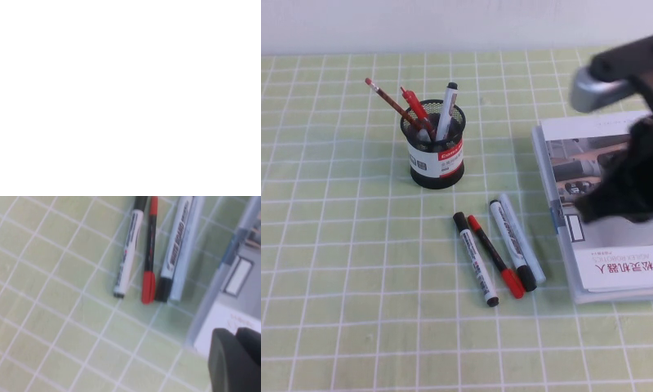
**Question:** Need depth of the point at 158,284 from the camera.
**Answer:** 13.3 inches

**Question:** How much distance separates the camera from the point at 123,365?
**Answer:** 13.0 inches

**Question:** From the camera, how far is the black-capped marker seen at 177,238?
**Answer:** 13.1 inches

**Question:** Length of the straight line joining the point at 168,271 and the black-capped marker seen at 177,238?
**Answer:** 1.6 inches

**Question:** At what distance from the camera does the point at 159,372 appear?
**Answer:** 12.9 inches

**Question:** distance from camera to the point at 86,221?
**Answer:** 14.0 inches

**Question:** what's the real distance the point at 158,284 to the point at 86,221
**Answer:** 5.0 inches

